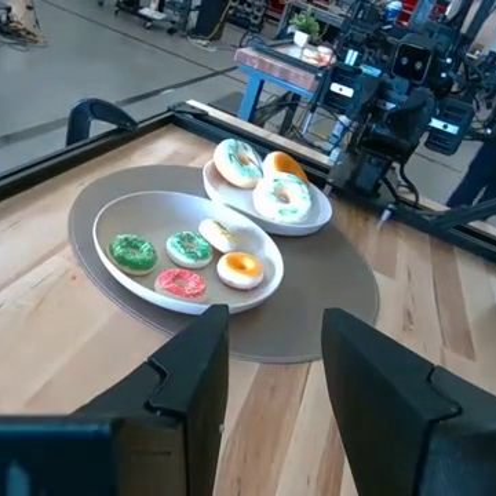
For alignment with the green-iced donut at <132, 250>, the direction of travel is left.
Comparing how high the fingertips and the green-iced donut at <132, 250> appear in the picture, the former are lower.
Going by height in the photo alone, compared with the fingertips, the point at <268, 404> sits lower.
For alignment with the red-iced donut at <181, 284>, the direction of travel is left.
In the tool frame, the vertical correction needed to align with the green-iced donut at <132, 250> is 4 in down.
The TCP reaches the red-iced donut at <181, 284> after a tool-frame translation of 3 in left, 5 in down and 11 in forward.
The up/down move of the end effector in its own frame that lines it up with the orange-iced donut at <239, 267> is 5 in down.
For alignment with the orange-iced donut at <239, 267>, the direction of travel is left.
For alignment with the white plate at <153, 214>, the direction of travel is left.
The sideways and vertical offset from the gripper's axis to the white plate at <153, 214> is 5 in left and 3 in down.
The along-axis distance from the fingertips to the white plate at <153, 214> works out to 16 in.
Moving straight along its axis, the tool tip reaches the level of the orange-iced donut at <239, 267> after 13 in.
